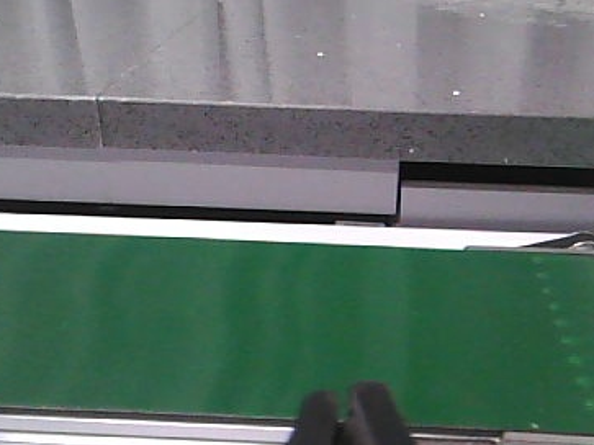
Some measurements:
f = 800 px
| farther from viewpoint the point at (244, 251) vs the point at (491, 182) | The point at (491, 182). |
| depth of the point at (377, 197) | 62 centimeters. |
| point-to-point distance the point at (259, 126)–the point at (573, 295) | 28 centimeters. |
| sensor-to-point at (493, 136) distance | 57 centimeters. |
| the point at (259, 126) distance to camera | 59 centimeters. |
